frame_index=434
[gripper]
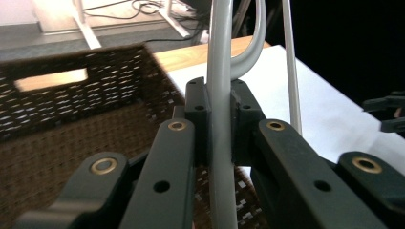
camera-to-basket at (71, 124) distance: 12.9 inches
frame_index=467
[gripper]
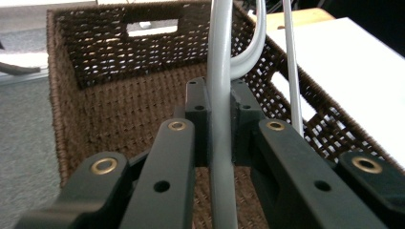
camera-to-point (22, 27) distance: 49.3 inches
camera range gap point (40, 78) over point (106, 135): 34.4 inches
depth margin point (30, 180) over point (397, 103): 15.4 inches
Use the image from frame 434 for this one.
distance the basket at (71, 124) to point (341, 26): 40.5 inches
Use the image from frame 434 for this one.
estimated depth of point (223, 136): 3.7 inches
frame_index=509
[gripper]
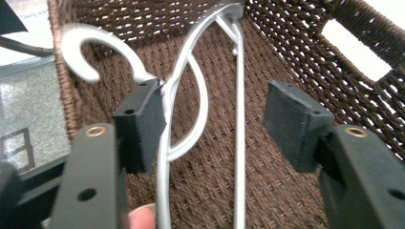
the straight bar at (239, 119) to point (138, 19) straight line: 7.4 inches
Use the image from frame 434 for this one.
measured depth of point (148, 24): 73.2 inches
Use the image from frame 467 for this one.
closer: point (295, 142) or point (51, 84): Point (295, 142)
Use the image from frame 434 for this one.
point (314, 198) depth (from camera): 1.9 inches
